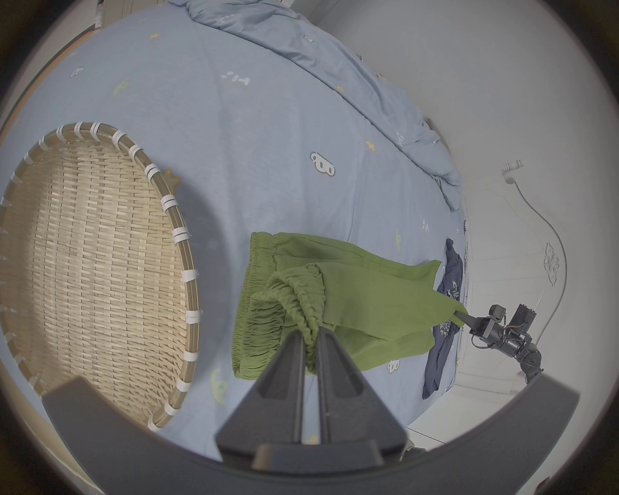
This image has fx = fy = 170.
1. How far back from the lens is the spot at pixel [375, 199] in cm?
The camera is 32.9 centimeters from the spot at pixel [375, 199].
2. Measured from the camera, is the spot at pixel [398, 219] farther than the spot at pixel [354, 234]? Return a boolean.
true
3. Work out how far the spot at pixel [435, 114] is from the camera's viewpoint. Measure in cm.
About 95.1 centimeters from the camera.
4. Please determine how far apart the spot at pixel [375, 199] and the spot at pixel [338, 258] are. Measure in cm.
~17.5 centimeters
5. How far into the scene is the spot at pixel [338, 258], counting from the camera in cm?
That's 24.1 centimeters.
